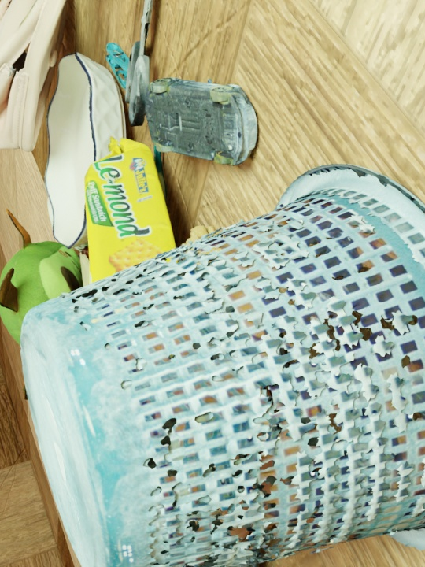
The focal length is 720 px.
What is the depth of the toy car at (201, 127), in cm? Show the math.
Opposite edges: (146, 118), (257, 119)
True size: about 8.1 cm
Apparent size = sqrt((257 - 146)^2 + (119 - 118)^2) = 111 px
Distance from the camera = focal length * true size / apparent size = 720 * 8.1 / 111 = 52.5 cm
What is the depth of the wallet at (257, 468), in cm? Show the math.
Opposite edges: (258, 382), (258, 545)
True size: about 12.9 cm
Apparent size = 545 - 382 = 163 px
Distance from the camera = focal length * true size / apparent size = 720 * 12.9 / 163 = 57.0 cm
